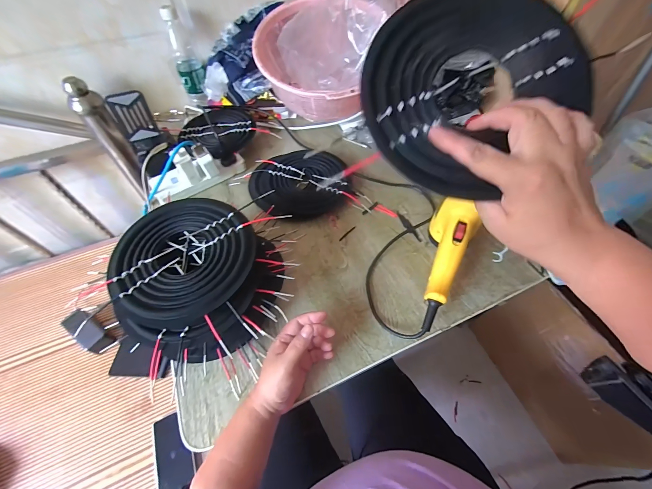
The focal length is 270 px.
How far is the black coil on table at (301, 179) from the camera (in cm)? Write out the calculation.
Opposite edges: (248, 185), (351, 185)
Physical span ≈ 22.0 cm
Span in the image = 351 - 248 = 103 px
Distance from the camera = focal length × physical span / span in the image = 270 × 22.0 / 103 = 57.7 cm
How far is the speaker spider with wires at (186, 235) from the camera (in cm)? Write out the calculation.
Opposite edges: (108, 263), (253, 263)
Physical span ≈ 18.8 cm
Span in the image = 253 - 108 = 145 px
Distance from the camera = focal length × physical span / span in the image = 270 × 18.8 / 145 = 35.0 cm
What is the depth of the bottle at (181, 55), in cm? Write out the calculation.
Opposite edges: (165, 4), (203, 106)
Physical span ≈ 26.1 cm
Span in the image = √((203 - 165)² + (106 - 4)²) = 109 px
Distance from the camera = focal length × physical span / span in the image = 270 × 26.1 / 109 = 64.7 cm
